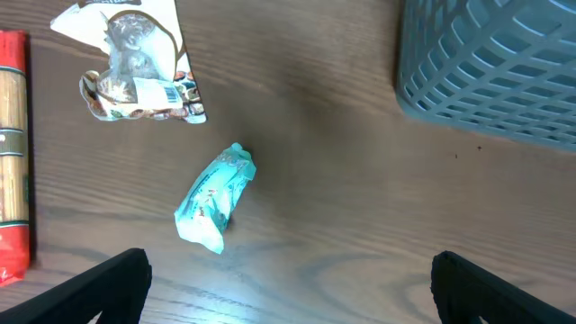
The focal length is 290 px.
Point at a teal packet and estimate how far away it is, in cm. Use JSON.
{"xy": [204, 210], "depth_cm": 29.3}
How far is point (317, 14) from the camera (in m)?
0.43
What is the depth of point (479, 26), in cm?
21.9
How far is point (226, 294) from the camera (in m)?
0.32
